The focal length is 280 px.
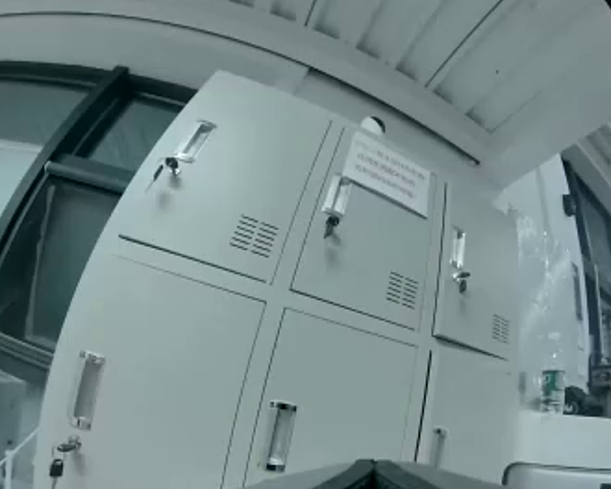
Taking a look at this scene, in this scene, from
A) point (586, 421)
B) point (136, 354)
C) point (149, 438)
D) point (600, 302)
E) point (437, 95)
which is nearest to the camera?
point (149, 438)

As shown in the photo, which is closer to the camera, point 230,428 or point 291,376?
point 230,428

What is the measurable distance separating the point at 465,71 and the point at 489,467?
1.806 meters

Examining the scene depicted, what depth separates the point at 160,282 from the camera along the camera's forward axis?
422 millimetres

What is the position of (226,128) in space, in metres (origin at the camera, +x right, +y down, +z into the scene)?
(-0.158, -0.232, 0.575)

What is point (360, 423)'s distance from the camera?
0.383 m

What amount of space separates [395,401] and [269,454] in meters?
0.232

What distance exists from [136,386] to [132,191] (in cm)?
31.3

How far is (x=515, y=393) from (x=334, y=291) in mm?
510

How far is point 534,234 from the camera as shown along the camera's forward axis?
75.9 cm

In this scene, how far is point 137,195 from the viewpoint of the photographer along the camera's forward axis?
0.475 m

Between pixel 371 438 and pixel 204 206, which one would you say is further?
pixel 204 206

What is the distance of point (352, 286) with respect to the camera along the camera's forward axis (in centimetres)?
49.0

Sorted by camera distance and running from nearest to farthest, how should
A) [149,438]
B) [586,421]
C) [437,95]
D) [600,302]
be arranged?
[149,438]
[586,421]
[437,95]
[600,302]

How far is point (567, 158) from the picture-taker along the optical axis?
2890mm

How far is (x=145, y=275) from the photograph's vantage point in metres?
0.422

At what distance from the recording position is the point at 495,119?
1472 millimetres

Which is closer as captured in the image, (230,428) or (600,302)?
(230,428)

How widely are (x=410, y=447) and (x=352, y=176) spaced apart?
1.788ft

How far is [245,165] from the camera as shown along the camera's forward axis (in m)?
0.545

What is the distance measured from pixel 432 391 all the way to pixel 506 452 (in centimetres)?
27.5

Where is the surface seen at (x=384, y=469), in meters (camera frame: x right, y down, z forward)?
(0.026, 0.081, 0.077)

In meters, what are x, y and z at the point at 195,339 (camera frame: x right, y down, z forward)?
(-0.167, 0.132, 0.396)
